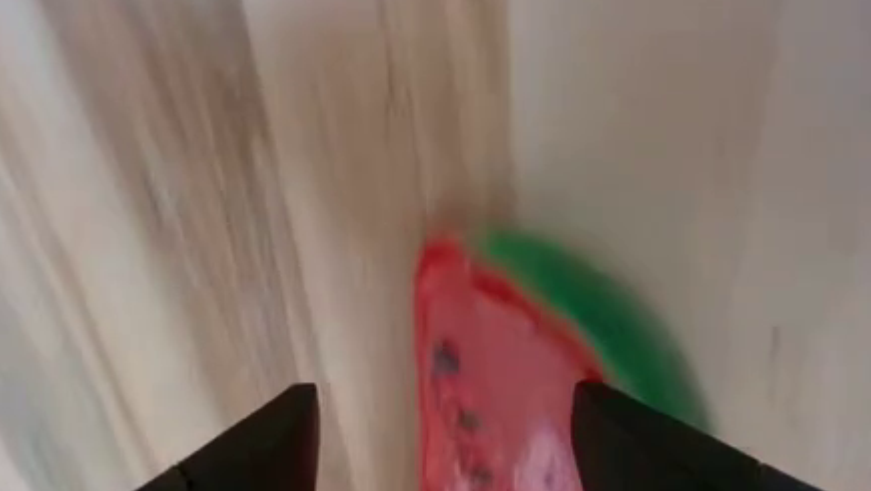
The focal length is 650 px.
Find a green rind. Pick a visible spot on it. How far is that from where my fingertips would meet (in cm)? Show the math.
Where the fingertips would meet: pixel (444, 415), depth: about 11.0 cm
Green rind: pixel (639, 355), depth: about 14.1 cm
Forward = object depth - fingertip depth = 14.1 - 11.0 = 3.1 cm
Right of the fingertips: about 4.6 cm
Down from the fingertips: about -0.7 cm
Straight-line distance = sqrt(forward^2 + right^2 + down^2) = sqrt(3.1^2 + 4.6^2 + (-0.7)^2) = 5.6 cm
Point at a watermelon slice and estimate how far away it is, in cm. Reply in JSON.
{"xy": [527, 323], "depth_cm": 13.0}
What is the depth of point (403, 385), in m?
0.150
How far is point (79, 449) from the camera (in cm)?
16.6
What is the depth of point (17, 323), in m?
0.145
